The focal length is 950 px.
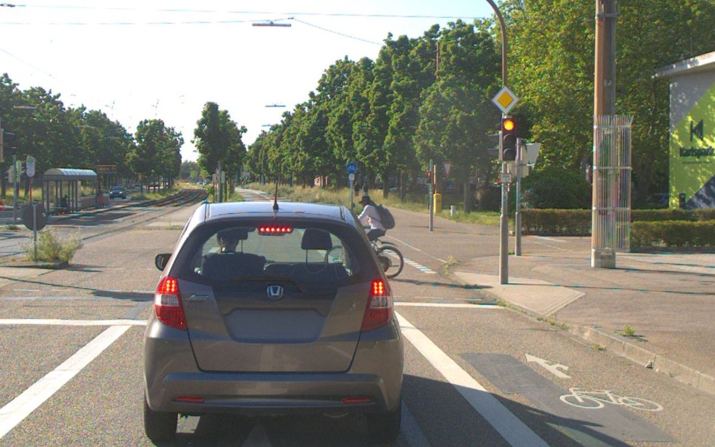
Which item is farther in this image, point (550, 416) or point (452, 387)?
point (452, 387)

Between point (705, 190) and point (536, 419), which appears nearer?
point (536, 419)

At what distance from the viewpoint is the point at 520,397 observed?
7.81m

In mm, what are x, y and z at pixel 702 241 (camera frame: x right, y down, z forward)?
(11596, 573, 32672)

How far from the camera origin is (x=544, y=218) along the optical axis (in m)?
44.4

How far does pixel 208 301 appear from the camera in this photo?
5699 millimetres

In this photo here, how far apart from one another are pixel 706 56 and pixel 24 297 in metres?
41.5

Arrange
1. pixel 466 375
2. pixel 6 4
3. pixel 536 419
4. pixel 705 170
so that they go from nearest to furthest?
pixel 536 419
pixel 466 375
pixel 6 4
pixel 705 170

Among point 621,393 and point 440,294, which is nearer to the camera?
point 621,393

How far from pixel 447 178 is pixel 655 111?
43.7 feet

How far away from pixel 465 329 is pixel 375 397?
261 inches

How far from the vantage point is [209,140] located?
55.8 meters

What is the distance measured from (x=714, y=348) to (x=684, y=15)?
156 ft

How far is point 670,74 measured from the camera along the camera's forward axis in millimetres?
53979

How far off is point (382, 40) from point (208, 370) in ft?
245

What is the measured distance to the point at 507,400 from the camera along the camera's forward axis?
774 cm

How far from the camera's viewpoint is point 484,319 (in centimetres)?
1337

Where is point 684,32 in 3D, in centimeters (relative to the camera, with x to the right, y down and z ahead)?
(1771, -993, 5241)

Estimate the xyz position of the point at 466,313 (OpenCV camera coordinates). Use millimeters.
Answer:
(1578, 1250, 13965)

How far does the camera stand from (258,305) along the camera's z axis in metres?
5.83

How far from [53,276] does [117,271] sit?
5.52ft

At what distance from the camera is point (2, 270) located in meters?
20.2

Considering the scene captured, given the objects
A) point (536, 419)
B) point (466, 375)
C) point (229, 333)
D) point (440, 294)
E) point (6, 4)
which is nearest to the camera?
point (229, 333)
